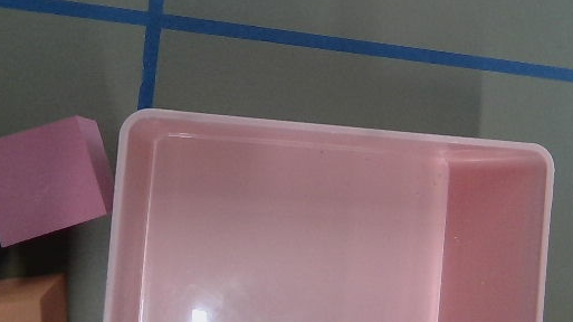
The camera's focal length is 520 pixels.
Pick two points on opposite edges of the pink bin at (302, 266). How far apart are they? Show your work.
Real size: about 24.9 cm
Opposite edges: (110, 258), (543, 291)
Apparent size = sqrt((543 - 110)^2 + (291 - 258)^2) = 434 px
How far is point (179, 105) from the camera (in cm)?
36.8
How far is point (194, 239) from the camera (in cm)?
36.7
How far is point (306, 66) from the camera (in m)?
0.382
